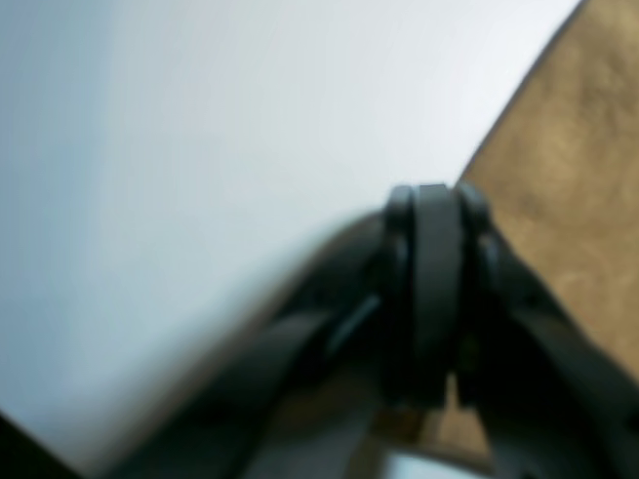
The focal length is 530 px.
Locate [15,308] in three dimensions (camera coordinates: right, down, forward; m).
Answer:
(-0.060, 0.014, 0.120)

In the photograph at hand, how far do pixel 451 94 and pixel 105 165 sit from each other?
0.076 m

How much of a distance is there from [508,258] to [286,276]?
0.049 m

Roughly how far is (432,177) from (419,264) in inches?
1.13

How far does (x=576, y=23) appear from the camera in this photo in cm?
12.0

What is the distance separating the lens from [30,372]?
11.9 cm

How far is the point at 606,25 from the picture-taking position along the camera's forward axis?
12.0 cm

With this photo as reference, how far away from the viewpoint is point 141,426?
11.8 cm

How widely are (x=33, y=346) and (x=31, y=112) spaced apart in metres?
0.048

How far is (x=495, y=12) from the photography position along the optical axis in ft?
0.397

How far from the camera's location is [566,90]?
0.392ft

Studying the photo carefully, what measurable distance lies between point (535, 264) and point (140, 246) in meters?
0.086

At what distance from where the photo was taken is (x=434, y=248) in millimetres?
100

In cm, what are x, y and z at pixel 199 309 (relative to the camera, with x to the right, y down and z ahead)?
(-2.4, 1.5, 11.9)

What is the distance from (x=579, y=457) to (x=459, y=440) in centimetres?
5.8

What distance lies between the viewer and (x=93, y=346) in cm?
11.9

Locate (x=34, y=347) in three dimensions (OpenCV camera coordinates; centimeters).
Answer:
(-5.6, 2.2, 11.9)

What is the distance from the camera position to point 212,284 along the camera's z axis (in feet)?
0.391
